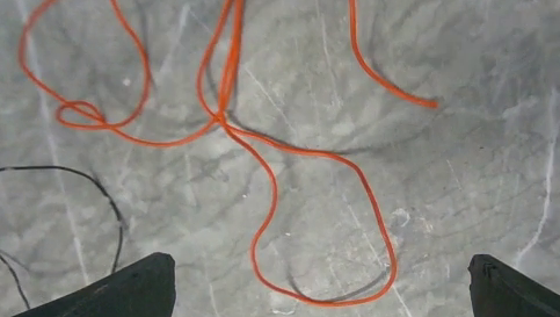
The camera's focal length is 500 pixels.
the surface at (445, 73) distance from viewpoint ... 187 millimetres
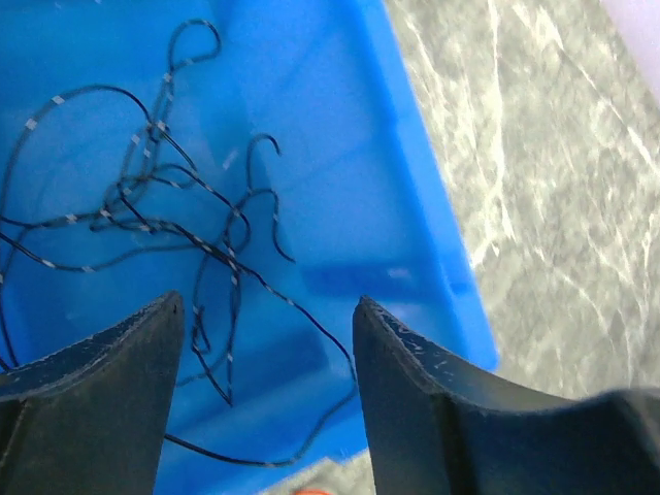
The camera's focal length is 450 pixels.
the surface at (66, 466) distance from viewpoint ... 65 millimetres
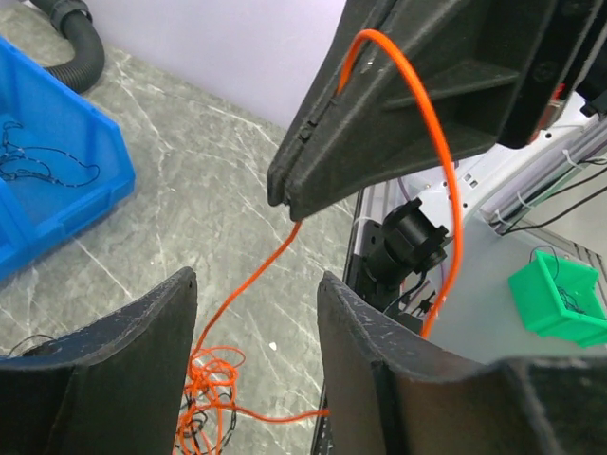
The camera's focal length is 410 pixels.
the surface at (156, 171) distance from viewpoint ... 593 millimetres
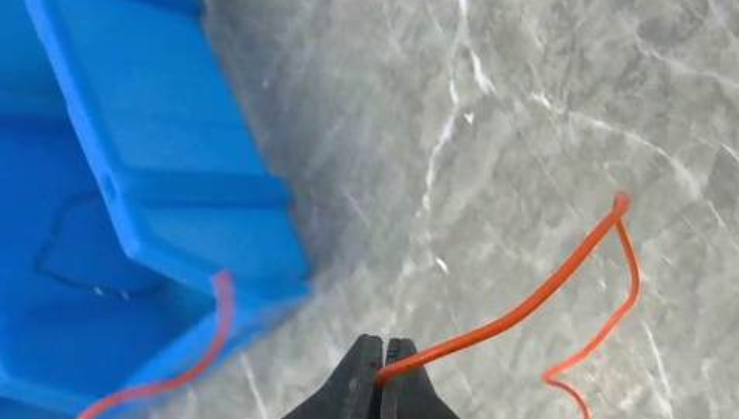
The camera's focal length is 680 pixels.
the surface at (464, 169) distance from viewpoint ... 323 millimetres
